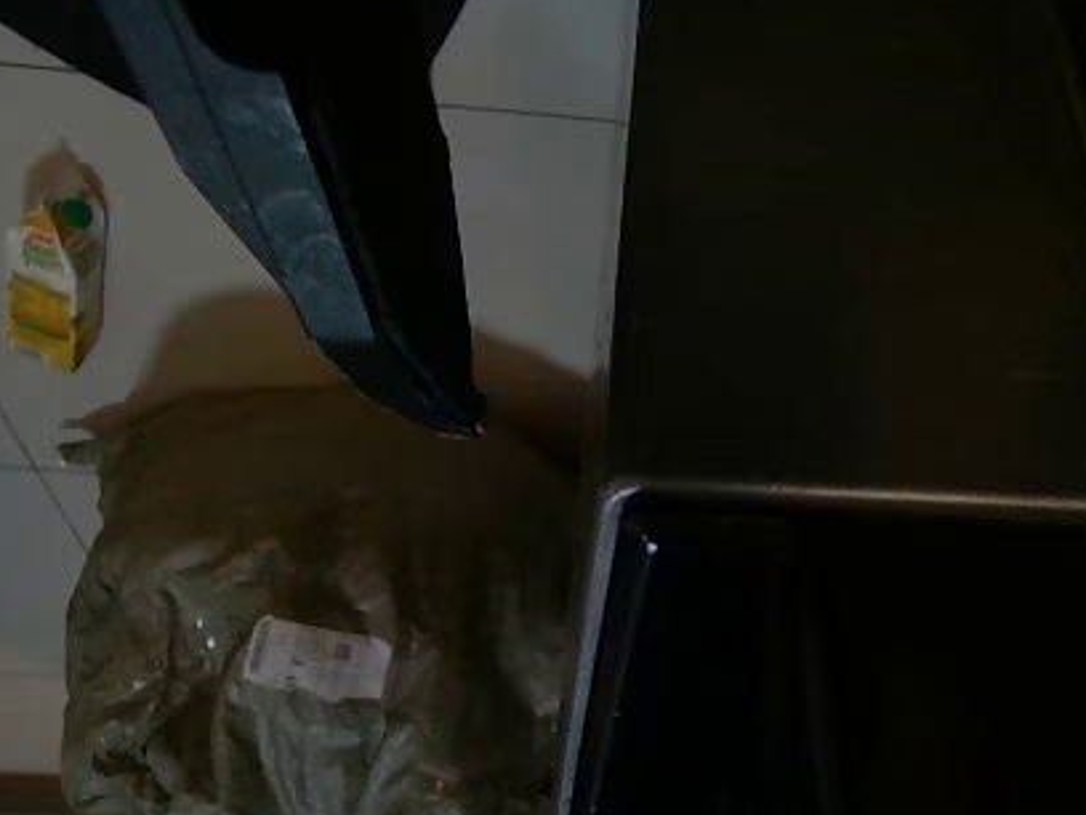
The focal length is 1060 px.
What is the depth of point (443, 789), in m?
1.000
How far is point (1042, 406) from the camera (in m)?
0.097
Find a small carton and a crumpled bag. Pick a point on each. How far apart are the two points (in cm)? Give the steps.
Small carton: pixel (49, 286), depth: about 96.5 cm
Crumpled bag: pixel (304, 685), depth: about 95.1 cm
Offset in the image plane: about 43.7 cm
Depth offset = 96.5 - 95.1 = 1.4 cm
Distance = sqrt(offset in the image plane^2 + depth offset^2) = sqrt(43.7^2 + 1.4^2) = 43.7 cm
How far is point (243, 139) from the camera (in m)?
0.068
